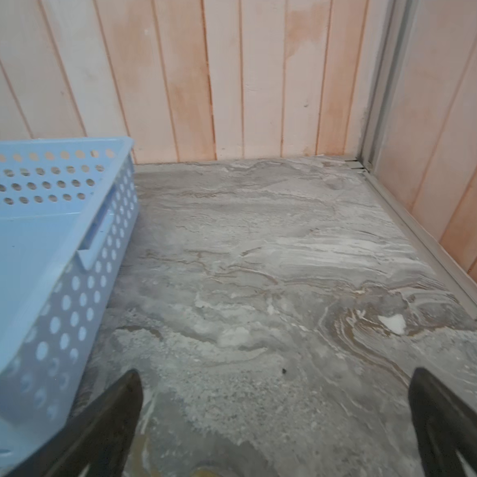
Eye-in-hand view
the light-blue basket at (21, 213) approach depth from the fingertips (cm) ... 22.9
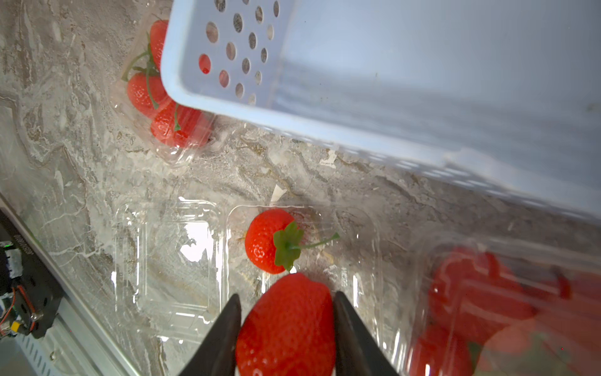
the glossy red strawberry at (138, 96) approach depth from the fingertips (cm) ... 12.0
